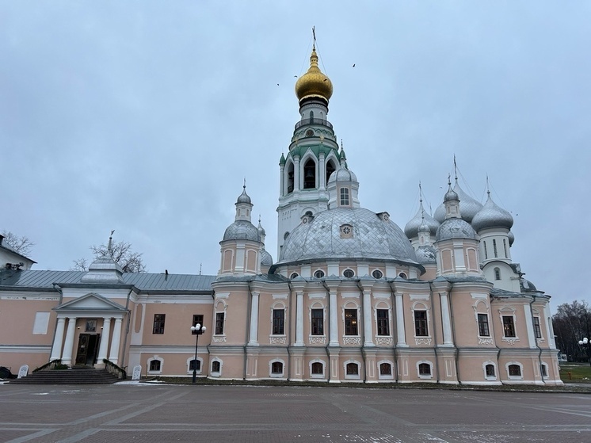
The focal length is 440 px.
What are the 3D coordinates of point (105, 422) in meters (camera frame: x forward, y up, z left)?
(11.13, -5.07, 4.78)

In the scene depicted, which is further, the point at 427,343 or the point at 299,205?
the point at 299,205

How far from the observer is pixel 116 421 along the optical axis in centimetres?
1142

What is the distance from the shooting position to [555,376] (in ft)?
102

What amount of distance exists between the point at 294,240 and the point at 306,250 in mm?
2198

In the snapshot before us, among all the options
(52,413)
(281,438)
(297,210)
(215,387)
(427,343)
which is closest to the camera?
(281,438)

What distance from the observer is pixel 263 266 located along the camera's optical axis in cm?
4056

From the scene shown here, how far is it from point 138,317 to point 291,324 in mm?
11889

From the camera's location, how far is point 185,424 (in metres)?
10.9

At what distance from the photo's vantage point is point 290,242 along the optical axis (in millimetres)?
36844

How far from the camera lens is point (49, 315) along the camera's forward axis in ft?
107

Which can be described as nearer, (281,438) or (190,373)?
(281,438)

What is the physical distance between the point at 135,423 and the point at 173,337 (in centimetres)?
2296

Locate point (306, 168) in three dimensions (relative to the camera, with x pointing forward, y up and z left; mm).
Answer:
(52750, 6338, -1372)

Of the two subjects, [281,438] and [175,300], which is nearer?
[281,438]

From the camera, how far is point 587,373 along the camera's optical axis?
158 feet

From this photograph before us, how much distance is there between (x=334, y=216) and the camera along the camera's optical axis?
36.2 m

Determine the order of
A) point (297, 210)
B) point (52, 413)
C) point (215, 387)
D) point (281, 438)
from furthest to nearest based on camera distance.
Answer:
1. point (297, 210)
2. point (215, 387)
3. point (52, 413)
4. point (281, 438)

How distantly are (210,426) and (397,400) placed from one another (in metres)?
10.1

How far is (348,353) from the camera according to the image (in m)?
29.4

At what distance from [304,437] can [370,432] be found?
1837mm

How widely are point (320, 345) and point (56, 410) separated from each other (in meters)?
19.0

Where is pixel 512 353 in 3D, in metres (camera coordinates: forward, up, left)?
(30.08, -9.01, -14.81)
